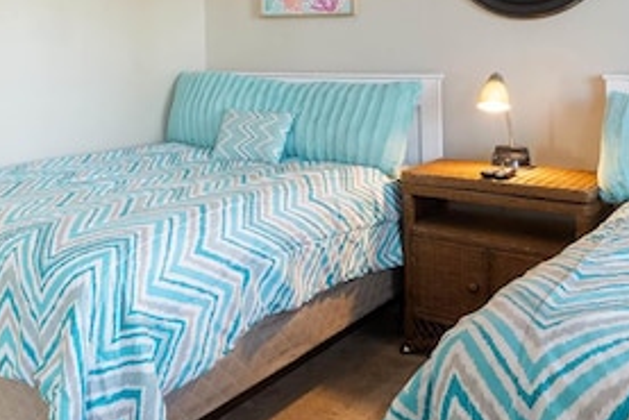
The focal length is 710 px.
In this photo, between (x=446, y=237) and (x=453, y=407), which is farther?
(x=446, y=237)

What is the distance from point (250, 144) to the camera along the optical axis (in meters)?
3.30

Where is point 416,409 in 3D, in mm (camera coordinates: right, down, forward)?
(184, 376, 1485)

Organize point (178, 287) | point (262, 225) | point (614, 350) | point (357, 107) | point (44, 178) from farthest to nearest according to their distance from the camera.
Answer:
point (357, 107)
point (44, 178)
point (262, 225)
point (178, 287)
point (614, 350)

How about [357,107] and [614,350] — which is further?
[357,107]

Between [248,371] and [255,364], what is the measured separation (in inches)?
1.5

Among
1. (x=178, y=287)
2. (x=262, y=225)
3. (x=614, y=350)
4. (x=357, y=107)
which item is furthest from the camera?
(x=357, y=107)

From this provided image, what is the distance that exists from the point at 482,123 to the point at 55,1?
2.05 meters

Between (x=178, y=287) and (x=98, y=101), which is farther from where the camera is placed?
(x=98, y=101)

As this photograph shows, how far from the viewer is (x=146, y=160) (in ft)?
10.5

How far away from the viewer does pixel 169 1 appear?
149 inches

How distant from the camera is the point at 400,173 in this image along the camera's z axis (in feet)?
10.1

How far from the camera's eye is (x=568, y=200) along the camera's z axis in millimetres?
2748

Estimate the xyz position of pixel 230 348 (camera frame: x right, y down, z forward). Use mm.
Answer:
(-255, 395, 2122)

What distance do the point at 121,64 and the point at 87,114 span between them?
345 mm

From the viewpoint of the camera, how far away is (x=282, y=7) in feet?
12.3

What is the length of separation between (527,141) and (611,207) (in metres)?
0.54

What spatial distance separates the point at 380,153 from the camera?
3.19 meters

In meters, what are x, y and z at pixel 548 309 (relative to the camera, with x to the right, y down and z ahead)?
(0.43, 0.18, 1.47)

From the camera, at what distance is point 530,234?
117 inches

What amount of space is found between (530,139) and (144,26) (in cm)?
198

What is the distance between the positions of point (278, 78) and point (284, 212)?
1.46 metres

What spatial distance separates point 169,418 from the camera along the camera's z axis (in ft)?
6.53
